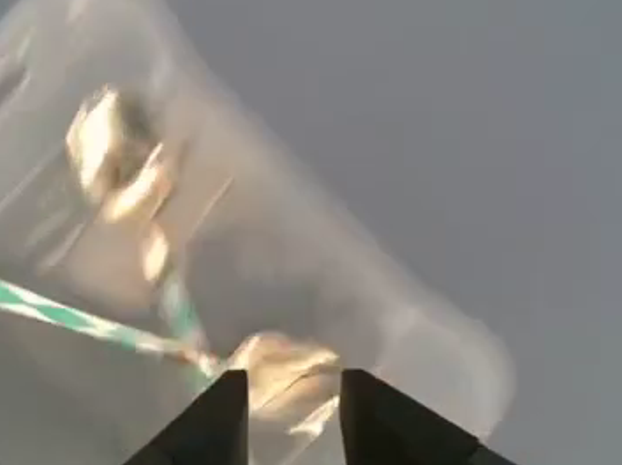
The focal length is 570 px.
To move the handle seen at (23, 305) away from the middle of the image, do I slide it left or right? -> left
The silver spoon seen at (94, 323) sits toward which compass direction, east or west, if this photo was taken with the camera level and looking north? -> west
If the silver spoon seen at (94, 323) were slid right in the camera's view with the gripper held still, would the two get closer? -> yes
